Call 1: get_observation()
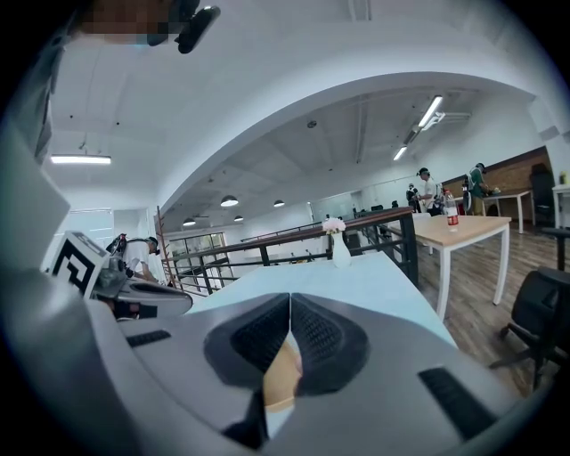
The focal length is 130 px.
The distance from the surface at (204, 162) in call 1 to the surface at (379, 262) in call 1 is 209.6 cm.
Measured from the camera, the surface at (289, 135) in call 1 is 337.6 cm away.
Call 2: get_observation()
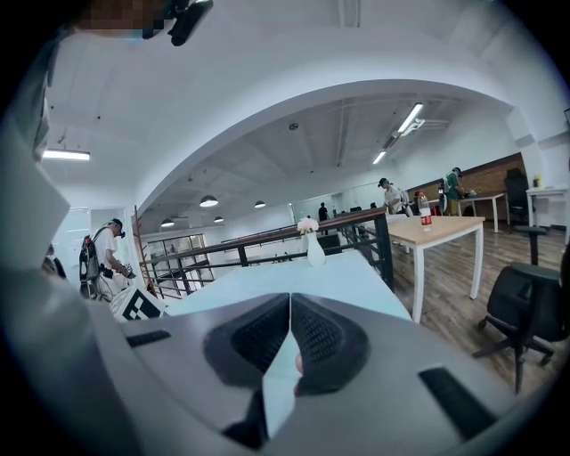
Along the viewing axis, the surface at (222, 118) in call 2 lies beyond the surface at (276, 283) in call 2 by 49.8 cm.
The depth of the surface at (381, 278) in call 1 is 48.1 cm.
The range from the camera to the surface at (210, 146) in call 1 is 143.7 cm.
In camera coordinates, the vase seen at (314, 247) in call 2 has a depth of 76.3 cm.
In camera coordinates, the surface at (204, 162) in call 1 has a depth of 149.3 cm.
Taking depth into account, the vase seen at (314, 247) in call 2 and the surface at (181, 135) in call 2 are 230.5 cm apart.
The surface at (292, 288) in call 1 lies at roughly 62.2 cm from the camera.
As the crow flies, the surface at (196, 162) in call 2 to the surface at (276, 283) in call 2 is 182.7 cm.
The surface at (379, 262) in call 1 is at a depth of 64.3 cm.
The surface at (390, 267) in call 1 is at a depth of 54.1 cm.
